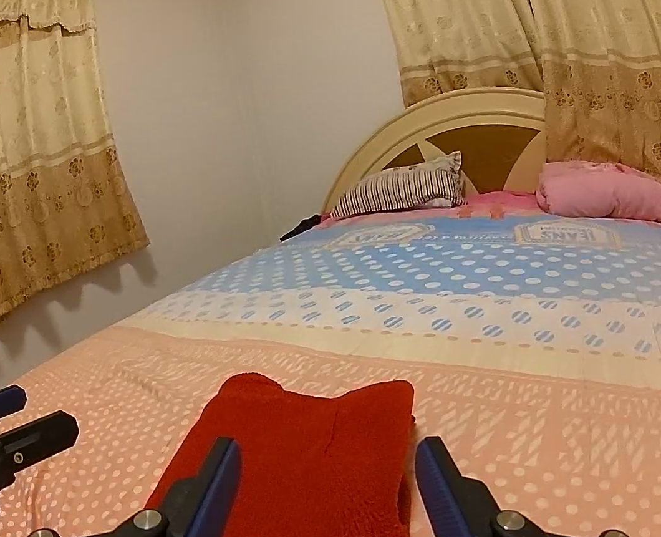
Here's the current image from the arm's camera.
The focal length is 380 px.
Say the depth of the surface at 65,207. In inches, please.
56.9in, roughly.
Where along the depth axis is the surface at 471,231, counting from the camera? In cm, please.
Roughly 109.9cm from the viewpoint.
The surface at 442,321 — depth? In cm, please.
Roughly 53.9cm.
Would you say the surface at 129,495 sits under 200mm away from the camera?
no
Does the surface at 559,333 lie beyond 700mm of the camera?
no
